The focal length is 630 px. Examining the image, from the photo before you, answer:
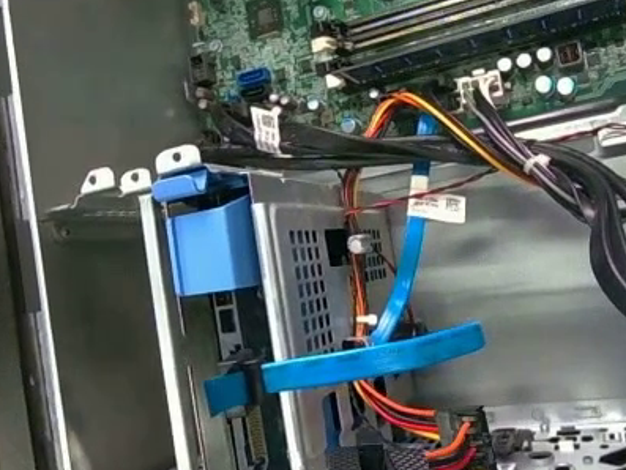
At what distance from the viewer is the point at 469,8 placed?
296 mm

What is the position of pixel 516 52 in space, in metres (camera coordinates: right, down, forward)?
(0.095, -0.085, 0.289)

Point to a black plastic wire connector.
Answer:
(480, 439)

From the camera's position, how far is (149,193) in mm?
213

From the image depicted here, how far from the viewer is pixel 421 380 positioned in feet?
1.10

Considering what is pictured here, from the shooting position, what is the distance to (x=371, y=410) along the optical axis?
0.27 m

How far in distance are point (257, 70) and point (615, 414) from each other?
254 millimetres

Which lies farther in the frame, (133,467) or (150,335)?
(150,335)

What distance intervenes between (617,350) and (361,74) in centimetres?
18.2

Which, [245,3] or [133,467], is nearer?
[133,467]

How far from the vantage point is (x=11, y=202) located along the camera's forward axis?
22.0 cm

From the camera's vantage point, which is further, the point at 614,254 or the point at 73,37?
the point at 73,37

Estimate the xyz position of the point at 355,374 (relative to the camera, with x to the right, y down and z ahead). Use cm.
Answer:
(1.1, 3.4, 15.3)

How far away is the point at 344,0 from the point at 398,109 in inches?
3.16

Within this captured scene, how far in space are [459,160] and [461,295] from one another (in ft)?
0.31

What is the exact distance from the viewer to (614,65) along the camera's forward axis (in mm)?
278

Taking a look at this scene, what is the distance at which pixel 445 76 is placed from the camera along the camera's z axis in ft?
0.99

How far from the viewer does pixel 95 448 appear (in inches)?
9.19
